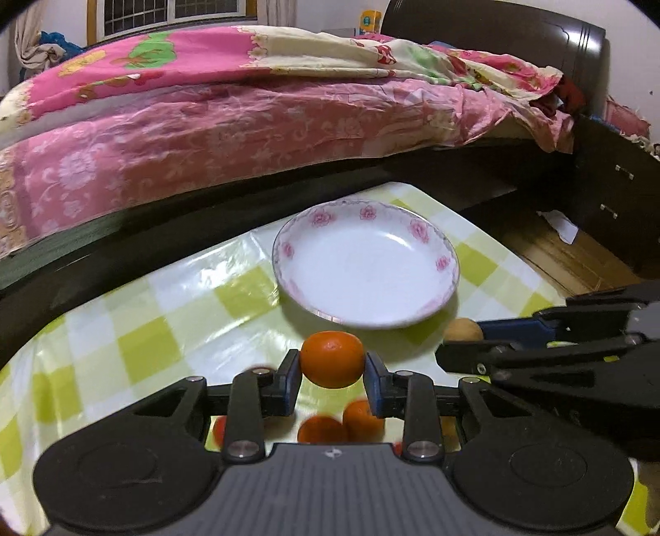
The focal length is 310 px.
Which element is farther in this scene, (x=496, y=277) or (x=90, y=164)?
(x=496, y=277)

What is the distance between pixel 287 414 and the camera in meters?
0.104

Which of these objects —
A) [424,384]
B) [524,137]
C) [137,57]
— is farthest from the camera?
[524,137]

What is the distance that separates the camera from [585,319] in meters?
0.128

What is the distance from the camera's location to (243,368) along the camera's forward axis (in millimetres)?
235

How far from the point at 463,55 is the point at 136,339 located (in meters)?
1.487

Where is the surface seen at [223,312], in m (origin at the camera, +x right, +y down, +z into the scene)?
(-0.101, 0.025, 0.273)

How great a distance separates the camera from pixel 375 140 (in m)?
0.390

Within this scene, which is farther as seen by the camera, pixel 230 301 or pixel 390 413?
pixel 230 301

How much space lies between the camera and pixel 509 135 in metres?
0.596

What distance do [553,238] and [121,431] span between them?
1.274m

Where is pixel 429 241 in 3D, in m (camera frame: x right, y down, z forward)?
(0.107, -0.048, 0.323)

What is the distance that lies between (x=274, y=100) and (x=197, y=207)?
0.148m

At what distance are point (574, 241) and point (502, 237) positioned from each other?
424mm

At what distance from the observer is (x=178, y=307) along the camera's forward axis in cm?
27.0

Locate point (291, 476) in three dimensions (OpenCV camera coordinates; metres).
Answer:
(-0.008, 0.038, 0.052)

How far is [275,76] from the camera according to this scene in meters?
0.306

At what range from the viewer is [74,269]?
0.788 ft

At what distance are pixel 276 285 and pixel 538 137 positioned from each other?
88.6 centimetres

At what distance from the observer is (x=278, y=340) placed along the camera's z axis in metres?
0.258

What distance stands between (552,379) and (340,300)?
21.1 cm

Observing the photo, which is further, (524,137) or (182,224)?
(524,137)

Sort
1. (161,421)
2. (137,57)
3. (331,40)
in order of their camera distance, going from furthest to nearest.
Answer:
(331,40) > (137,57) > (161,421)
